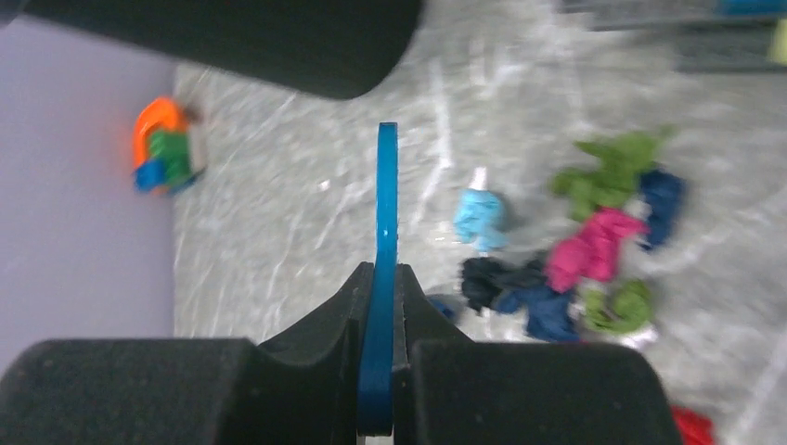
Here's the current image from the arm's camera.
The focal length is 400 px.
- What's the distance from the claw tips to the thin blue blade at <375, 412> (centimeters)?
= 6.3
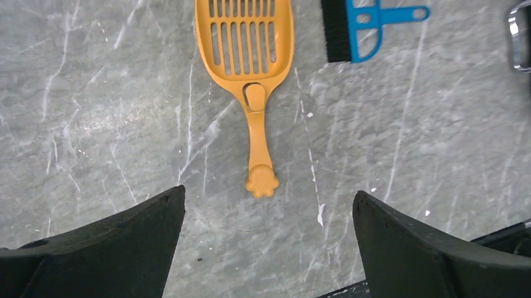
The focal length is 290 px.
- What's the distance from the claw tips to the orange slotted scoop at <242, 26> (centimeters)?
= 25.1
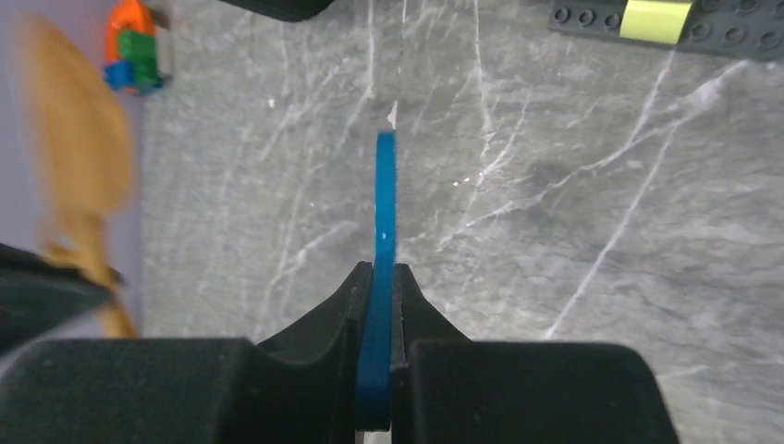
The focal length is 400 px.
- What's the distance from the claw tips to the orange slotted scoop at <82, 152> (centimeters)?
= 17.3
